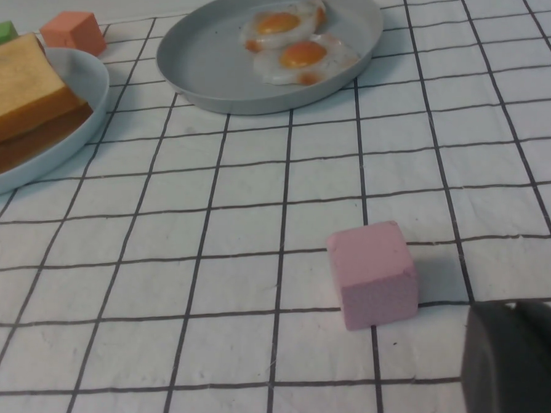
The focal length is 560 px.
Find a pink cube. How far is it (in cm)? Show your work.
Pixel: (372, 274)
Endpoints: (363, 225), (385, 323)
Apparent size = sqrt((385 - 363)^2 + (323 - 225)^2) = 100 px
Actual size ≈ 4.8 cm
Depth = focal length * actual size / apparent size = 560 * 4.8 / 100 = 26.9 cm
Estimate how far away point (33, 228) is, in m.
0.360
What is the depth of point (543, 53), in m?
0.409
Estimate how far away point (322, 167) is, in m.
0.358
